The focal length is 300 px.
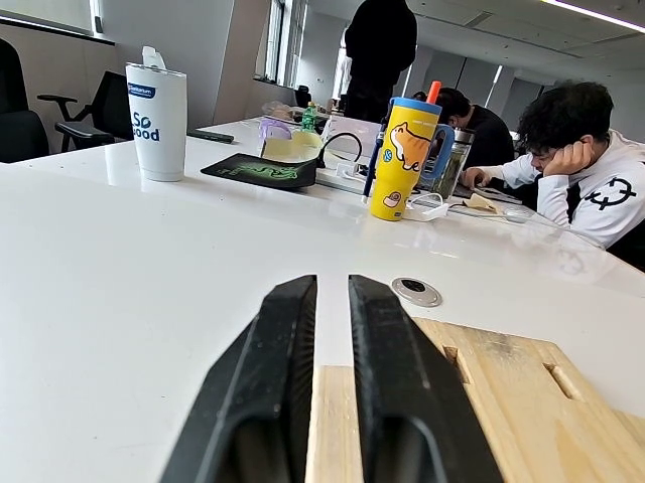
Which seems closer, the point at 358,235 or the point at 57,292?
the point at 57,292

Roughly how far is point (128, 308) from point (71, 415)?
94 millimetres

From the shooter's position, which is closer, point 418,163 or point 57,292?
point 57,292

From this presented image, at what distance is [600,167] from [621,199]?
0.424ft

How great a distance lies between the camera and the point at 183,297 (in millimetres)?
267

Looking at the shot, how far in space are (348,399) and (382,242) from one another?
1.083 feet

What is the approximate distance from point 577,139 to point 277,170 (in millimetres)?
834

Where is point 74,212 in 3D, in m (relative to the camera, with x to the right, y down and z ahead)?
(-0.303, -0.061, 0.363)

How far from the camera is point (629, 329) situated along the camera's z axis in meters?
0.39

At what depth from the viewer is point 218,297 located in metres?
0.28

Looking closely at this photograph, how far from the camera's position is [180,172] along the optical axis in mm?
543

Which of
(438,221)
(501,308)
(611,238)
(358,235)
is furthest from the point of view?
(611,238)

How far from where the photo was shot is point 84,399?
0.17 metres

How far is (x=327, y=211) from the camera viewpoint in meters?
0.56

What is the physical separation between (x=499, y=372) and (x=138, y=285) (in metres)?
0.30

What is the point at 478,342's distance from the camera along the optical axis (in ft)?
0.83

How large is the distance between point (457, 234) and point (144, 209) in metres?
0.53

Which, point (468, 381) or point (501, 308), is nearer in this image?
point (468, 381)

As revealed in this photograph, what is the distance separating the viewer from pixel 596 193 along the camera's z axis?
88.2cm

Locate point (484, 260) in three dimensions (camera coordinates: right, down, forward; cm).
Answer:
(25.4, -0.6, 50.0)

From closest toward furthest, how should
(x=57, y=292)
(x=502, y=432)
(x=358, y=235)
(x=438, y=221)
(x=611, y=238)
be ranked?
(x=502, y=432) → (x=57, y=292) → (x=358, y=235) → (x=438, y=221) → (x=611, y=238)

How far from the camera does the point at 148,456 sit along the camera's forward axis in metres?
0.15

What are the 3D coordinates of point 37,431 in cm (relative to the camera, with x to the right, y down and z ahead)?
(-14.9, 8.5, 15.3)
